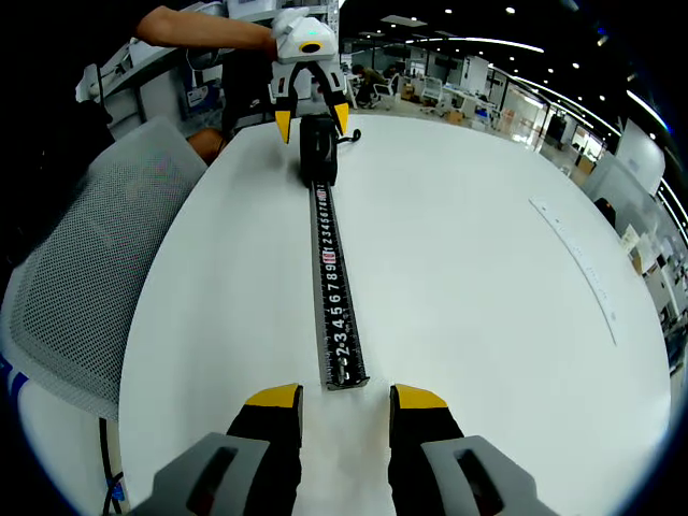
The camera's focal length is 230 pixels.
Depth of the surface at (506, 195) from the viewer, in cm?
Depth: 29.9 centimeters.
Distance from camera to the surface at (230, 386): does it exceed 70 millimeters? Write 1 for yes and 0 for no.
1
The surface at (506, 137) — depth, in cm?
Roughly 305.6 centimeters.
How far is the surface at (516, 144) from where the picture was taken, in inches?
That's 23.5 inches.
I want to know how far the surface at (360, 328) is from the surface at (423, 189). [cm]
I'd say 21.0 centimeters.
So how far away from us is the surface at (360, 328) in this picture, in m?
Roughly 0.157 meters from the viewpoint.
